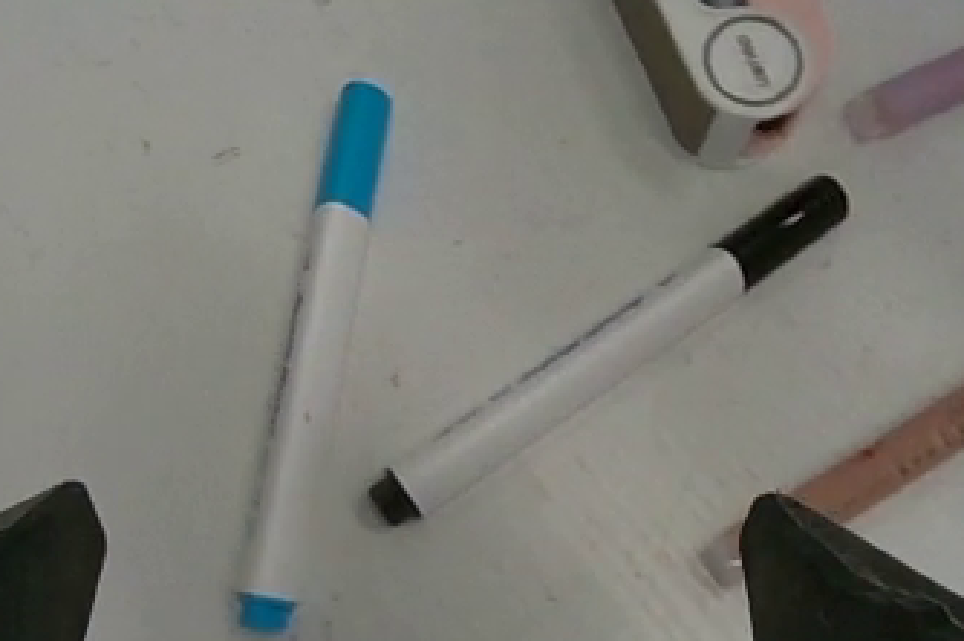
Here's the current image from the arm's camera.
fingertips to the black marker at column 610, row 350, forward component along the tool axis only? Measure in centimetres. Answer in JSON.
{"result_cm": 8.1}
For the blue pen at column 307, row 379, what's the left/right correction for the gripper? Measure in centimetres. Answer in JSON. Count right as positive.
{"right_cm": -2.8}
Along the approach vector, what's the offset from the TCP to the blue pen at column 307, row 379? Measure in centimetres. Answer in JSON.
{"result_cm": 7.5}
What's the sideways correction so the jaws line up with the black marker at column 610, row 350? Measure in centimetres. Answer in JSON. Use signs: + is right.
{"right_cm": 3.7}
